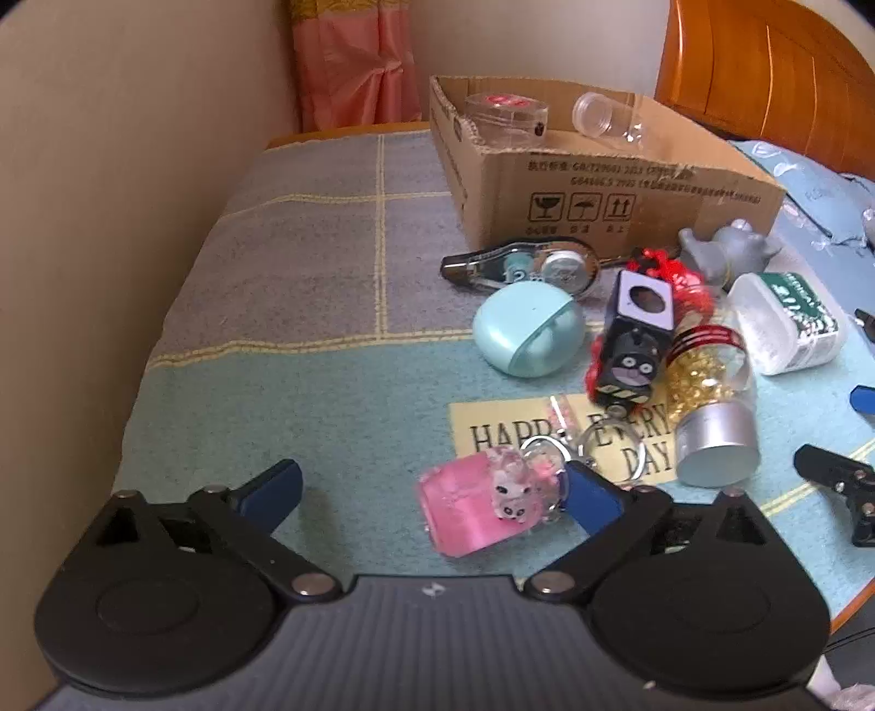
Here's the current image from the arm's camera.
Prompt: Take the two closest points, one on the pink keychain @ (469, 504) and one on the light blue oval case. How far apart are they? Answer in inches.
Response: 2 inches

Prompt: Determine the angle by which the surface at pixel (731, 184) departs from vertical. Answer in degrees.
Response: 3°

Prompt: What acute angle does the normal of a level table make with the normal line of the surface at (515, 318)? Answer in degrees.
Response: 7°

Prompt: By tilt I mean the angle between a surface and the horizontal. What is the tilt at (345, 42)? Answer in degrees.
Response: 79°

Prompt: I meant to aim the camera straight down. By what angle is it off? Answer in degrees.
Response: 39°

